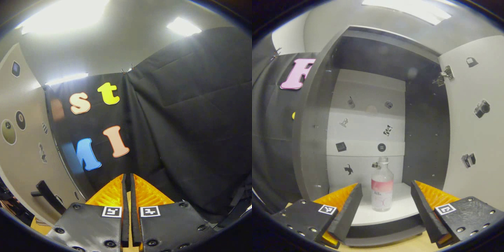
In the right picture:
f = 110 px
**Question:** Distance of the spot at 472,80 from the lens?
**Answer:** About 7.9 in.

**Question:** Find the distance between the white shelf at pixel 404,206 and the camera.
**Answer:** About 11.0 in.

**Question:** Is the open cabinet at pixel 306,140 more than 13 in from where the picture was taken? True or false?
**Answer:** False.

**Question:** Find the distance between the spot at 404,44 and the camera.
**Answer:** About 11.3 in.

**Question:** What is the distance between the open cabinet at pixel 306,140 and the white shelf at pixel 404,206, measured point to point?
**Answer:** About 14.6 in.

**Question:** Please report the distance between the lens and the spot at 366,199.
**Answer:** About 13.4 in.

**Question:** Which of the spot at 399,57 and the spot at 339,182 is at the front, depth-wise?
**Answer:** The spot at 399,57.

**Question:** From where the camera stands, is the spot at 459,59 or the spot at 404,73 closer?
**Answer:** The spot at 459,59.

